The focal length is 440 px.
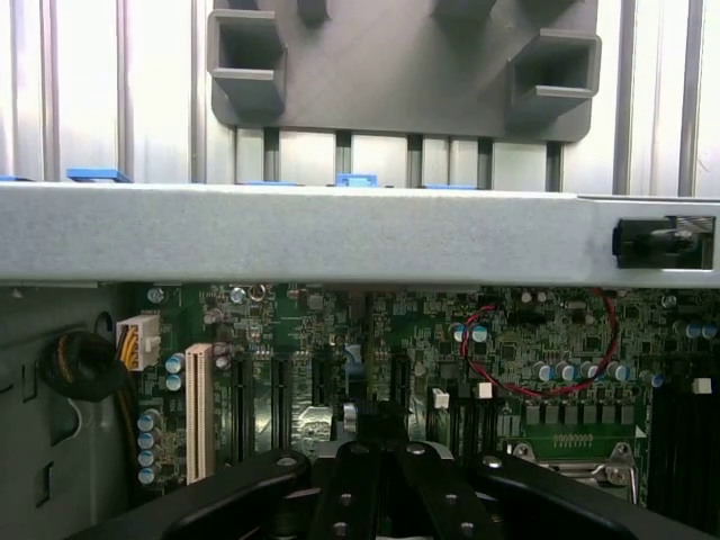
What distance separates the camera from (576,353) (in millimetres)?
236

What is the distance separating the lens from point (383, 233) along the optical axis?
0.255 feet

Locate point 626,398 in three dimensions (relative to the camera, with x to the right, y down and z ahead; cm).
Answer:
(14.5, 6.7, 23.8)

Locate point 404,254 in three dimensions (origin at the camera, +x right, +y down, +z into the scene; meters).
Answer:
(0.008, -0.004, 0.078)

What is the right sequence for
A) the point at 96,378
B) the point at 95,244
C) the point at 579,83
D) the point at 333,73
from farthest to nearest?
the point at 333,73
the point at 579,83
the point at 96,378
the point at 95,244

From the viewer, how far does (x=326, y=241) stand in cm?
7.7

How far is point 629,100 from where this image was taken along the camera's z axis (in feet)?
0.827

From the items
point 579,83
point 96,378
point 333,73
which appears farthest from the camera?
point 333,73

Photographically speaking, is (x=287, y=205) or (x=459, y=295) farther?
(x=459, y=295)

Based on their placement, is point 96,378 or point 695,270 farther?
point 96,378

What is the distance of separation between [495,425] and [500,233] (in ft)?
0.608

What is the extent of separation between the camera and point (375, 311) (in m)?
0.232

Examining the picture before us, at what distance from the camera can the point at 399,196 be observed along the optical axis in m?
0.078

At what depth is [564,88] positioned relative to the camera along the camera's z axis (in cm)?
20.6

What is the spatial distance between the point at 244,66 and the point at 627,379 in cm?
26.2

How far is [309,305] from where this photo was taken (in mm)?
230

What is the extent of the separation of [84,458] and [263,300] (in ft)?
0.347

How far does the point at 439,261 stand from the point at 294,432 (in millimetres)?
182

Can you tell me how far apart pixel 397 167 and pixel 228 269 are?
187 millimetres

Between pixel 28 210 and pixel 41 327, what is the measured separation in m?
0.117

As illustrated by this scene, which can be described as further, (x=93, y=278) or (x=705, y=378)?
(x=705, y=378)

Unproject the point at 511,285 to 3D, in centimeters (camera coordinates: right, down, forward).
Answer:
(2.8, 0.2, 8.1)

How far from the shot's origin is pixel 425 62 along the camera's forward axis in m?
0.240
